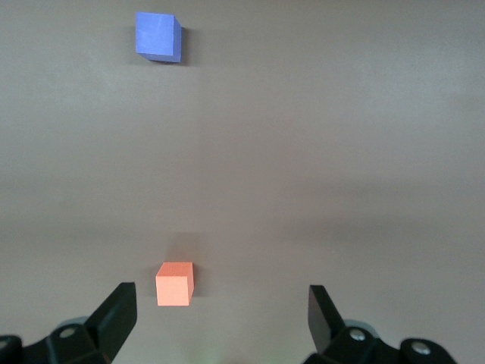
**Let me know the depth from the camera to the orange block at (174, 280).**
0.556m

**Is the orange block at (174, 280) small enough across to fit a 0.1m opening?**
Yes

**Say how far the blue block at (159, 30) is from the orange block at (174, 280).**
0.435m

